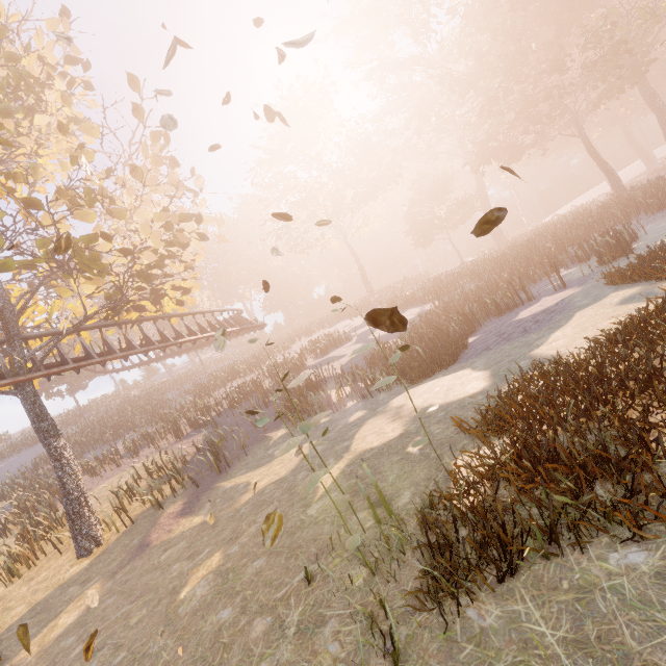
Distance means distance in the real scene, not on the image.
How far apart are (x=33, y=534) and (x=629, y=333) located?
2221 cm

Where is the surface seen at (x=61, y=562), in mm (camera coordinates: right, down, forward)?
(-9413, 7967, 11562)

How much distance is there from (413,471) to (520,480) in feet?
6.70

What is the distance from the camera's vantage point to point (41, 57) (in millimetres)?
13516

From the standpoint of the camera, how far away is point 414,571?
12.0 ft

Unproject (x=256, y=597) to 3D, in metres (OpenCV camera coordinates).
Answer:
(-1.09, 3.76, 4.73)

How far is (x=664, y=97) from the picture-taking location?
161 feet

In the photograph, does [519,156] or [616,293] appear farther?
[519,156]

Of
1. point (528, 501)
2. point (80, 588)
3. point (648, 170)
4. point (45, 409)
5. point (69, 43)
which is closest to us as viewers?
point (528, 501)

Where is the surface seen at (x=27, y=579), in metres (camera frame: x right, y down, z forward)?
(-10.55, 8.50, 11.51)

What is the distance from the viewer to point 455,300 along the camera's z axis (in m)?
24.8

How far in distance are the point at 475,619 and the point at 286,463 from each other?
8.36 m

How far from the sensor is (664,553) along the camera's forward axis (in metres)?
2.57

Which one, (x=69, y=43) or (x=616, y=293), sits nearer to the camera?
(x=69, y=43)

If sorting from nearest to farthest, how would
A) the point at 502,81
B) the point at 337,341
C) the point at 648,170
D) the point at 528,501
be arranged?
the point at 528,501 < the point at 337,341 < the point at 502,81 < the point at 648,170

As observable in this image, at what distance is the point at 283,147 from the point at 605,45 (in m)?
29.5

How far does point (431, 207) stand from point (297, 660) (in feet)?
153

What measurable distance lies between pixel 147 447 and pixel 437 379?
772 inches

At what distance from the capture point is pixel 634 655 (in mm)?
2135

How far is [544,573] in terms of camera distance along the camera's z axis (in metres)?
2.91

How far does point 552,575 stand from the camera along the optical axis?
2.86m

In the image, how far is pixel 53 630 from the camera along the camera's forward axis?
785cm
